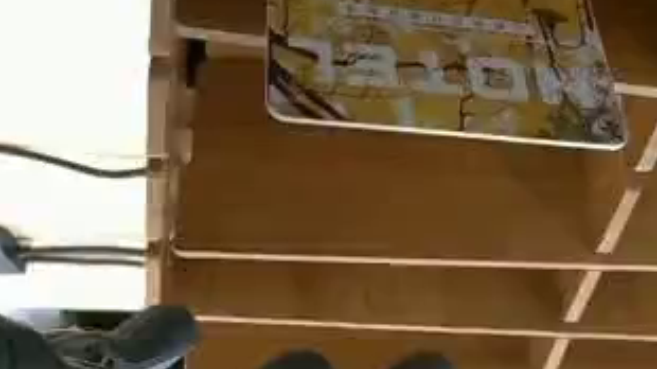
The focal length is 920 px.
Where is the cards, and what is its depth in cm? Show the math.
Location: (444, 32)
Edge pixels: (267, 19), (603, 49)
Size in pixels = √((603 - 267)² + (49 - 19)²) = 337 px
Physical size ≈ 5.3 cm
Distance = focal length · physical size / size in pixels = 920 · 5.3 / 337 = 14.5 cm
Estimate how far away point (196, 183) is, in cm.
21.2
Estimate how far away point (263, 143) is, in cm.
21.8
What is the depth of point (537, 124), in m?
0.133
